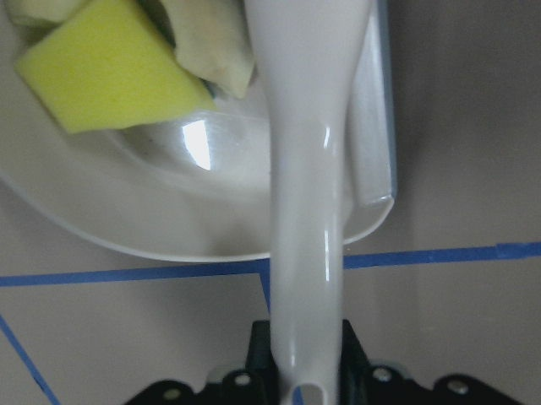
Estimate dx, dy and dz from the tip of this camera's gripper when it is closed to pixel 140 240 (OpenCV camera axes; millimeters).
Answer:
(-78, -40, 34)

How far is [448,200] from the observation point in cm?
21.1

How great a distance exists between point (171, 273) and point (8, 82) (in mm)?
153

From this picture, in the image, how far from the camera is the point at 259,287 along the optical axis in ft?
0.85

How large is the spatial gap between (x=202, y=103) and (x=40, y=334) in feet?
0.87

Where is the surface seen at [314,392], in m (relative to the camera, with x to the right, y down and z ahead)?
(0.012, 0.061, 0.124)

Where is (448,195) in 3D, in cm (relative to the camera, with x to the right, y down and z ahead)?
(9.3, -0.2, 21.0)

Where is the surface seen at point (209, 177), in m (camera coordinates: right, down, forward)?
(-0.035, -0.012, 0.206)

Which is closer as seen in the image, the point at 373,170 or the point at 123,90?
the point at 123,90

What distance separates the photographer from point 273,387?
125 mm

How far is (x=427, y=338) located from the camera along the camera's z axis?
0.857ft

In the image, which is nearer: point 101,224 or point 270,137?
point 270,137

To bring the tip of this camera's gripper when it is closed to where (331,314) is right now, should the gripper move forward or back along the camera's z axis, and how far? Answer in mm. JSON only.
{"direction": "back", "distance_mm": 35}

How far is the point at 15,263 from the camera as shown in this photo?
0.28 meters

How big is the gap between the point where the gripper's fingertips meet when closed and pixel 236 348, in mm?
149

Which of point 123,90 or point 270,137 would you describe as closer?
point 270,137

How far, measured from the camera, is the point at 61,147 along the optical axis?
15.8cm

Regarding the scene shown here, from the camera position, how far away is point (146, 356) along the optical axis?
0.31 metres

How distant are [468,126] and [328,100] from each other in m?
0.11

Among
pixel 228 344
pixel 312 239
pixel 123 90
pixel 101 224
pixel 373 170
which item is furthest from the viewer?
pixel 228 344

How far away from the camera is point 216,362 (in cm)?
30.4

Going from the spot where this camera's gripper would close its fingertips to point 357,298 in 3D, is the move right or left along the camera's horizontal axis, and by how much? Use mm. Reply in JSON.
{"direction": "right", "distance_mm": 42}

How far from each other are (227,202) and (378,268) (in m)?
0.10

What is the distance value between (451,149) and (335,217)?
0.354ft

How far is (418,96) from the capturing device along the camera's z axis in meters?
0.19

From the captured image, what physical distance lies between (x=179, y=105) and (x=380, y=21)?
0.10 meters

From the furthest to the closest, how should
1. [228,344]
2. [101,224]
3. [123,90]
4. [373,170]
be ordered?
[228,344] > [373,170] > [101,224] > [123,90]
